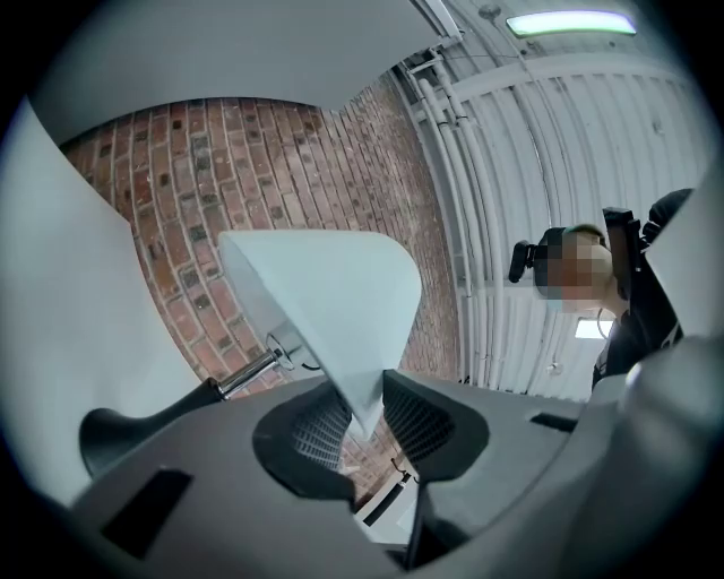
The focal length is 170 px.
[request] hey which is further back, the spot at pixel (490, 225) or the spot at pixel (204, 288)
[reply] the spot at pixel (490, 225)
[request] Need the closer of the spot at pixel (253, 189) and the spot at pixel (321, 361) to the camera.
[reply] the spot at pixel (321, 361)
[request] Give the depth of the spot at pixel (407, 347) relative to the camera. Give it in m.
[reply] 0.995 meters
